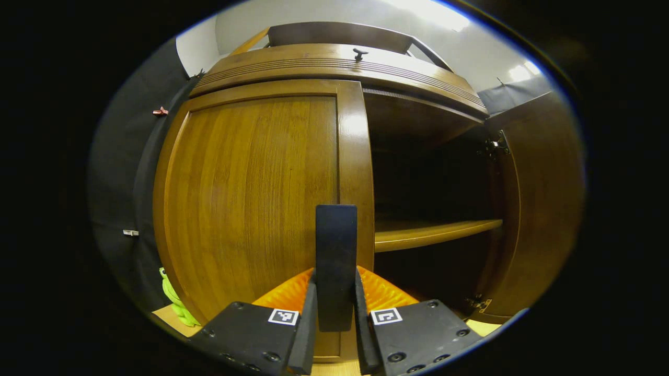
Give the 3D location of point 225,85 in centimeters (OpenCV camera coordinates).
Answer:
(-17.3, -18.9, 17.6)

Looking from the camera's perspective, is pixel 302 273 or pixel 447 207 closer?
pixel 302 273

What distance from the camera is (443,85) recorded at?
0.654ft

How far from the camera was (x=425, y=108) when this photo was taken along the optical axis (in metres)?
0.22

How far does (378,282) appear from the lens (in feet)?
0.34

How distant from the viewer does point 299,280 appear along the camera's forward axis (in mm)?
114

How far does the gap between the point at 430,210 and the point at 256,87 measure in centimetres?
53.8

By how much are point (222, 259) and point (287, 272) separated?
8.2cm

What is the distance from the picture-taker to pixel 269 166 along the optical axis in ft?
0.56

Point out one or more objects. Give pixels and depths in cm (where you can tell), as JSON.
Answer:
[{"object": "dark upright handle", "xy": [336, 230], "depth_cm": 11.7}, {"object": "green toy", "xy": [175, 303]}]

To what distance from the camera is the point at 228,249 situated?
152mm

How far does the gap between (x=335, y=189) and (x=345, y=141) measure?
6.0 centimetres

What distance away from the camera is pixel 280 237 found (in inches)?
6.29

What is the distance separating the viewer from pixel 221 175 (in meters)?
0.16

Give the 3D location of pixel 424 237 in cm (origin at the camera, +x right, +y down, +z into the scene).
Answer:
(11.8, 7.1, 18.5)

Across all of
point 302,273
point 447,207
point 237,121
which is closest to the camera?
point 302,273

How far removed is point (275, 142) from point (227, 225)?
119 mm

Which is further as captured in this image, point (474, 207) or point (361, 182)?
point (474, 207)
